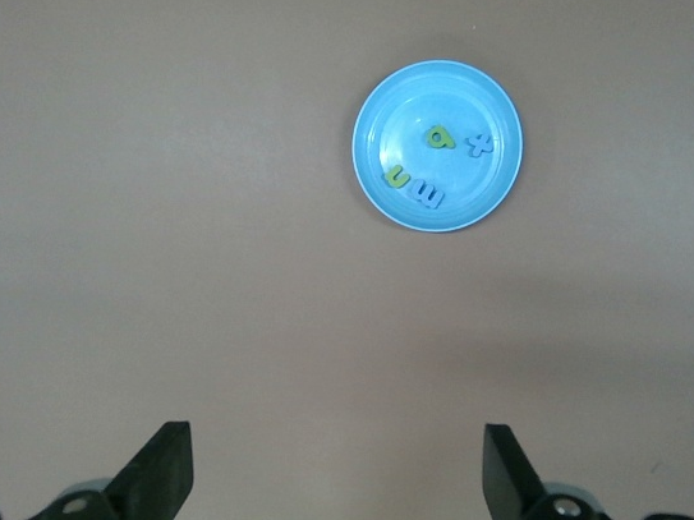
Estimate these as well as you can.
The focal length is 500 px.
Between the surface at [164, 463] and the surface at [51, 184], the greater distance from the camera belongs to the surface at [51, 184].
The range from the camera to the surface at [73, 50] is 64 cm.
In this image, the depth of the surface at [151, 422] is roughly 69 cm.
Relative to the camera, the surface at [4, 9] sits at a depth of 65 cm.
The estimated depth of the surface at [136, 362] from the camera is 68 cm.
